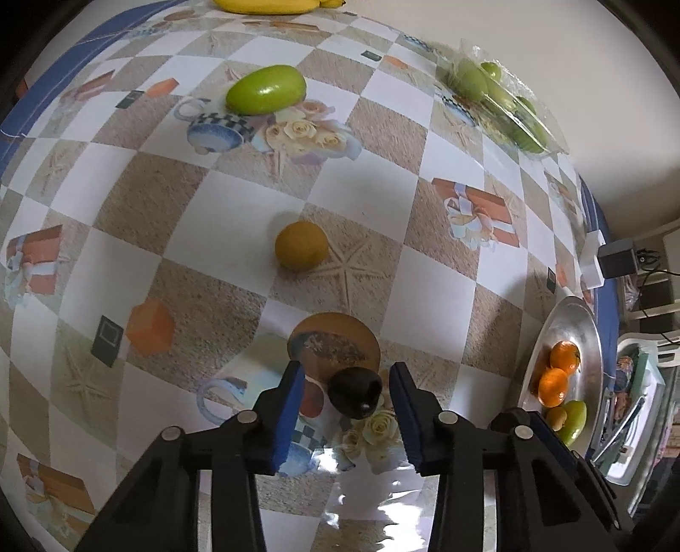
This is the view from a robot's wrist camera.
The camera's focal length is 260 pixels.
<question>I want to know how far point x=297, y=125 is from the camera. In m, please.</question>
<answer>0.153</answer>
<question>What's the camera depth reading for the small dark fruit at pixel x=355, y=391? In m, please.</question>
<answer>0.121</answer>
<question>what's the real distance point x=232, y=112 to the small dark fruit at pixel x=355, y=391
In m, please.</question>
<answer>0.200</answer>
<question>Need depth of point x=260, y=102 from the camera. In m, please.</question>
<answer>0.126</answer>
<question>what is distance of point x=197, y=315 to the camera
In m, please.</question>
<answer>0.121</answer>
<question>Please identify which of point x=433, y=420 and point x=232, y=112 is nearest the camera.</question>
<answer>point x=433, y=420</answer>
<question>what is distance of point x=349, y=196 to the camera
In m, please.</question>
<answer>0.156</answer>
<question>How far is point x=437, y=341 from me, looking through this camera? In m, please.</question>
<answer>0.161</answer>
